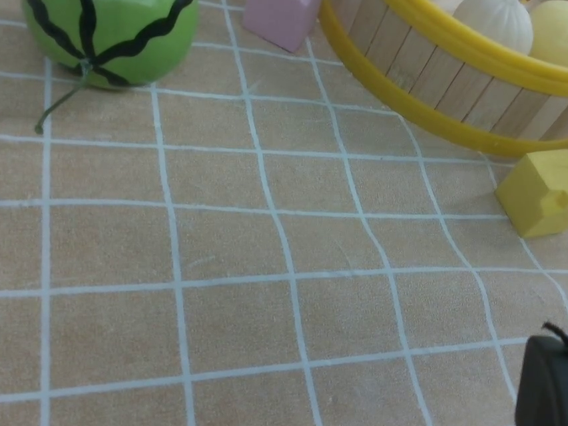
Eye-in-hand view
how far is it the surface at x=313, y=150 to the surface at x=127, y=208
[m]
Approx. 0.106 m.
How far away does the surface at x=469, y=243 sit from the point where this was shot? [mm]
Approx. 319 mm.
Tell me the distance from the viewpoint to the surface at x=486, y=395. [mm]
Approx. 265 mm.
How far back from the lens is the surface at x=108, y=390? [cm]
Approx. 22.4 cm.
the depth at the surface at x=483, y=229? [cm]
Approx. 32.9 cm.
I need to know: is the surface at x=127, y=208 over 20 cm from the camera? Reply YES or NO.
YES.
